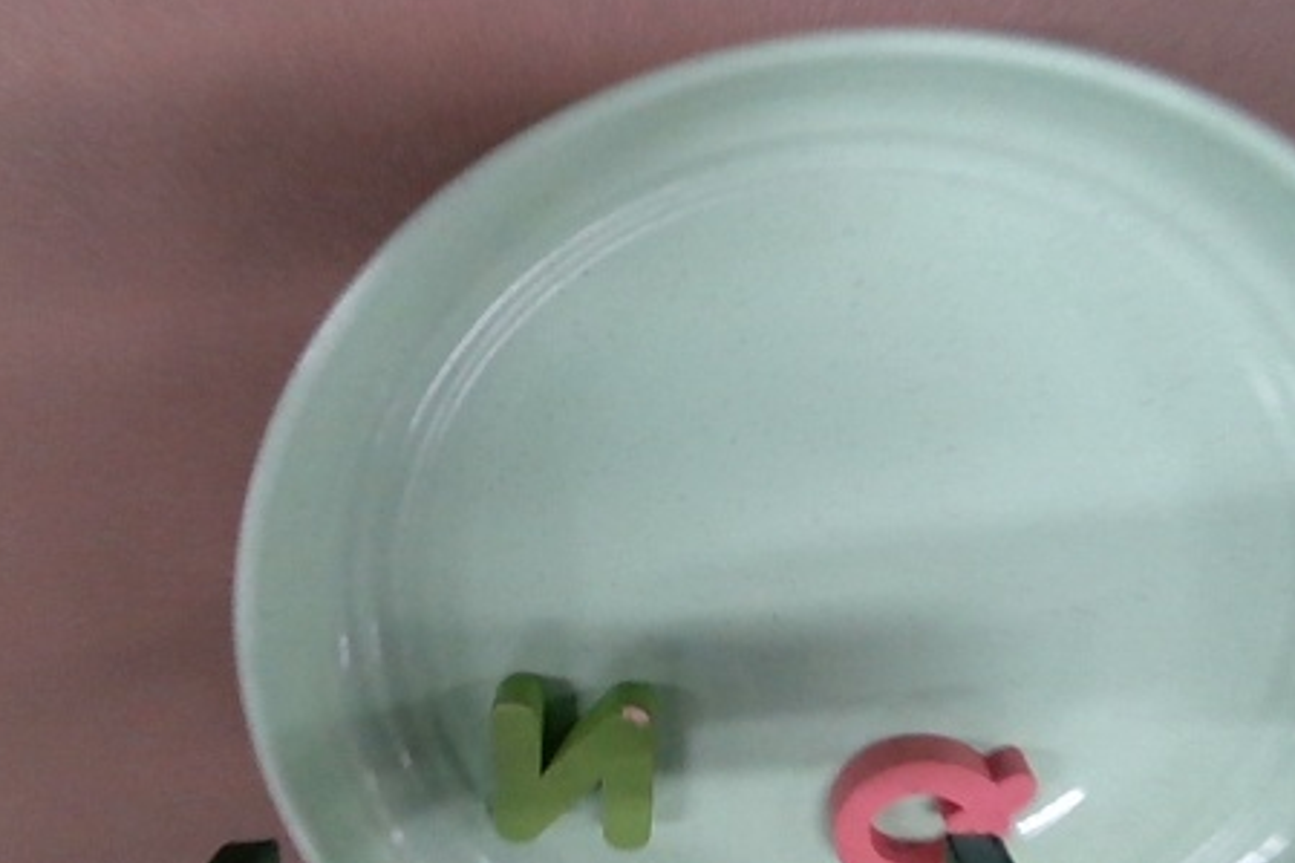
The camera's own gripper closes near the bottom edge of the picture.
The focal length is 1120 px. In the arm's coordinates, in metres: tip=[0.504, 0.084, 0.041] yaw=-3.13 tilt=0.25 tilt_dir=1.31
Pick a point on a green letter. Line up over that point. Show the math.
Green letter: pixel (578, 760)
Spot straight below the gripper: (635, 727)
Offset right in the image: about -0.010 m
Offset up in the image: about -0.007 m
Image right, in the arm's axes = (cos(yaw), sin(yaw)) = (cos(-3.13), sin(-3.13)) = (-1.000, -0.012)
Image up, in the arm's axes = (-sin(yaw), cos(yaw)) = (0.012, -1.000)
Move = offset right * image right + offset up * image up = -0.010 * (-1.000, -0.012) + (-0.007) * (0.012, -1.000) = (0.010, 0.007) m
Target = tip + move = (0.504, 0.084) + (0.010, 0.007) = (0.514, 0.091) m
Length of the move = sqrt(0.010^2 + 0.007^2) = 0.012 m
Lined up before the move (within 0.02 m)? 0.012 < 0.02, so yes
